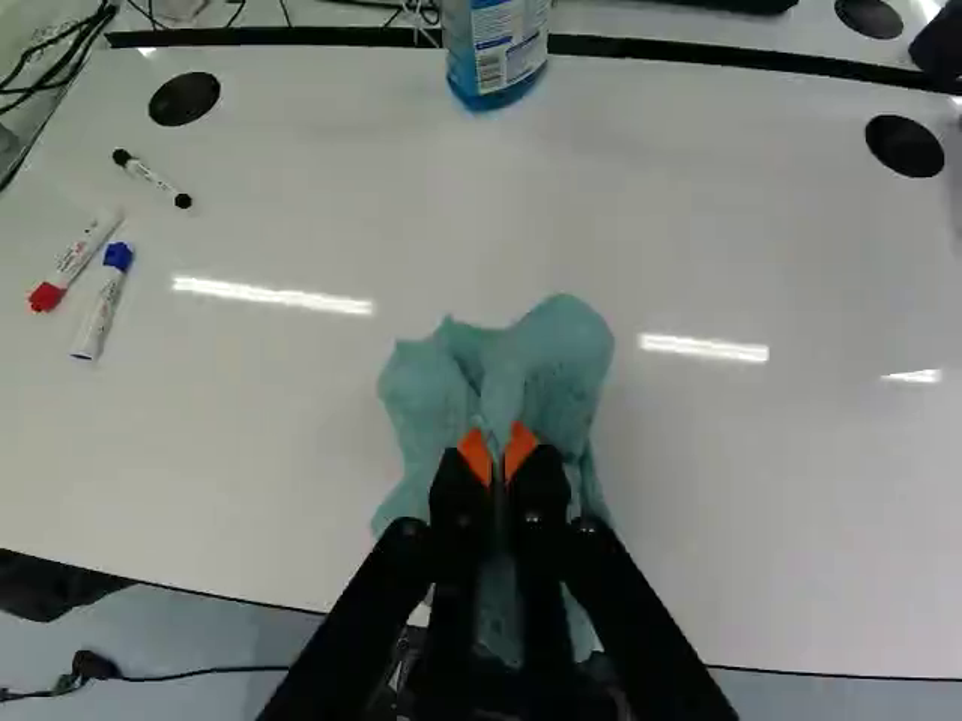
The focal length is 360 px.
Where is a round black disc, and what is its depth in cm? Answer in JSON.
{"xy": [185, 98], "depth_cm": 42.1}
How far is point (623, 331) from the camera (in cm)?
32.2
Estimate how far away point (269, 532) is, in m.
0.283
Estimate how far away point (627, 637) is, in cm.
9.3
